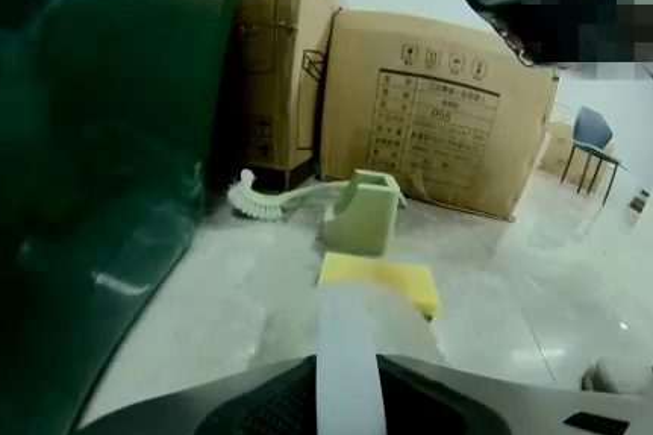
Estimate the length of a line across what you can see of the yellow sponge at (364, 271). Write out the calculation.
True size ≈ 15.0 cm
Endpoints: (324, 258), (438, 295)
Size in pixels = √((438 − 324)² + (295 − 258)²) = 120 px
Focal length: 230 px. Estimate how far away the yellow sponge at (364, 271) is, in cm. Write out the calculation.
Distance from the camera = focal length × true size / size in pixels = 230 × 15.0 / 120 = 28.8 cm
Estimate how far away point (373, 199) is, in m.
0.325
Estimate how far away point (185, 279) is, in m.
0.280
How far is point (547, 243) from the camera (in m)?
0.490
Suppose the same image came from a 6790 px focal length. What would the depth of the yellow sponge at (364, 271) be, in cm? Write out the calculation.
Distance from the camera = focal length × true size / size in pixels = 6790 × 15.0 / 120 = 848.8 cm
